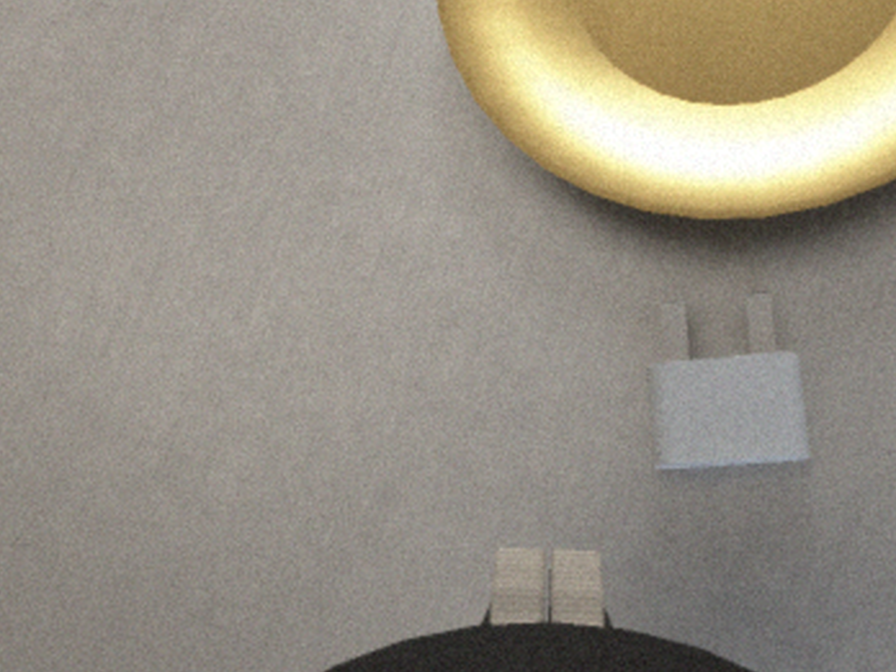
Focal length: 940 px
Which way is the charger from the hand, and how far along each of the hand's axes? No need to be exact. Reply in plain English.
I can touch the charger with my fingertips by moving 2in right, 0in up and 3in forward.
How far must I translate sideways so my jaws align with the point at column 65, row 189? No need to be exact. Reply in plain English.
The horizontal offset in the image from the tool tip to the point at column 65, row 189 is 6in left.
How far do the arm's fingertips sit from the point at column 578, row 508? No need to be exact. Reply in plain English.
Right now, the point at column 578, row 508 is 3in from the gripper tips.
Does the point at column 626, row 377 lie closer than 1.7in to the tips of the claw?
nope
